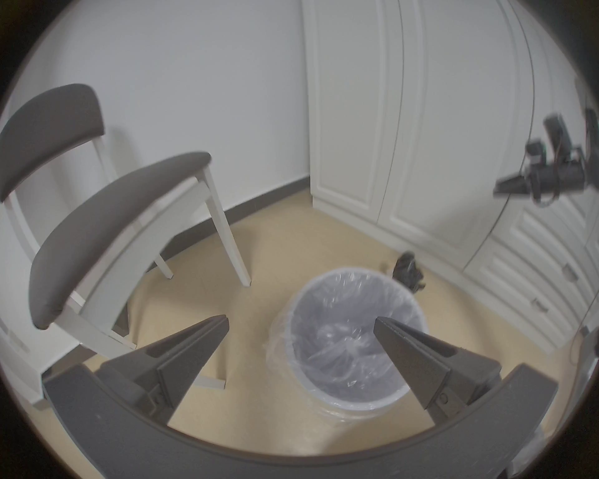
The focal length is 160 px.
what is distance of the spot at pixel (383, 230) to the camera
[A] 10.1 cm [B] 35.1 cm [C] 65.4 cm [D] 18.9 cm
C
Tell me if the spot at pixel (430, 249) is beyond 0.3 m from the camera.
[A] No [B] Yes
B
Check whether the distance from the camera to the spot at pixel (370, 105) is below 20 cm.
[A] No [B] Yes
A
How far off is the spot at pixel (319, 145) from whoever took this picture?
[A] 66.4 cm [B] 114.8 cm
A
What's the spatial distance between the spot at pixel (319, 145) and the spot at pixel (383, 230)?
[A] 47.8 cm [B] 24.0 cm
A
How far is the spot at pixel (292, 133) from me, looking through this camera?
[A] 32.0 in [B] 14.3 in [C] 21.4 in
A
